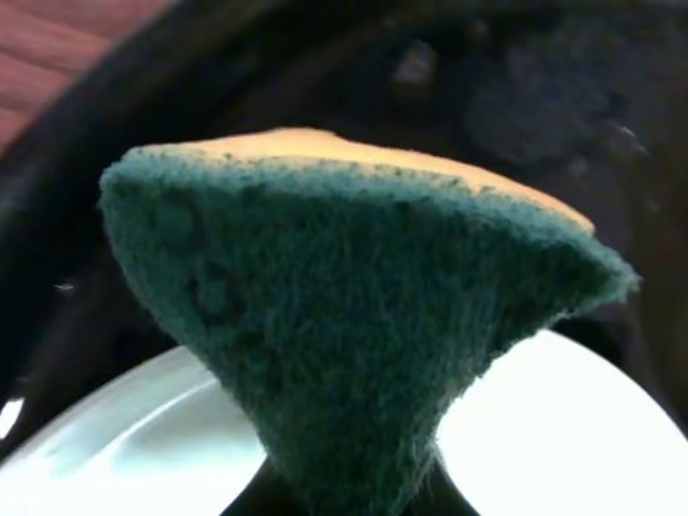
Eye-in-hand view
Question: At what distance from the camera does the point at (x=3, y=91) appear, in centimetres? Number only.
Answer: 9.1

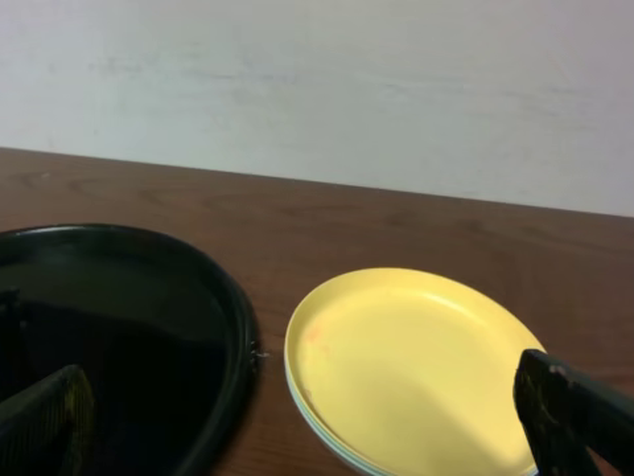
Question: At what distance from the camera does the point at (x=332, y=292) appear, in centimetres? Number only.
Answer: 35.9

